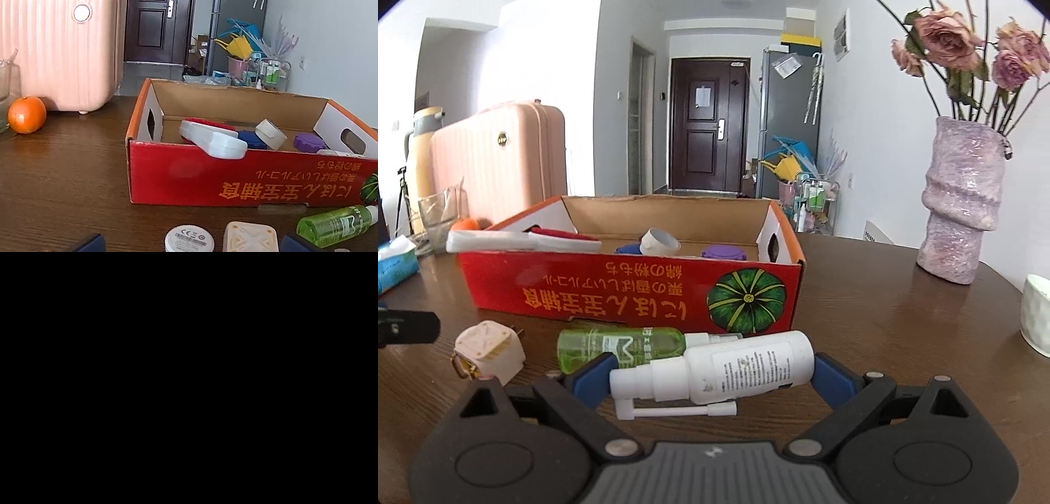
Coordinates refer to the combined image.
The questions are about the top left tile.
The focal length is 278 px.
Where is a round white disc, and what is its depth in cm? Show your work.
Position in the image: (190, 245)
Opposite edges: (165, 246), (214, 246)
Size in pixels = 214 - 165 = 49 px
Actual size ≈ 4.0 cm
Distance = focal length × actual size / size in pixels = 278 × 4.0 / 49 = 22.7 cm
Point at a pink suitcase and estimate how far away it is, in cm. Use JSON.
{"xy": [44, 46], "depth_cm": 36.9}
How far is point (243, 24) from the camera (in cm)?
236.4
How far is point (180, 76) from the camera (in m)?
3.879
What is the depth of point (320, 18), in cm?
141.2
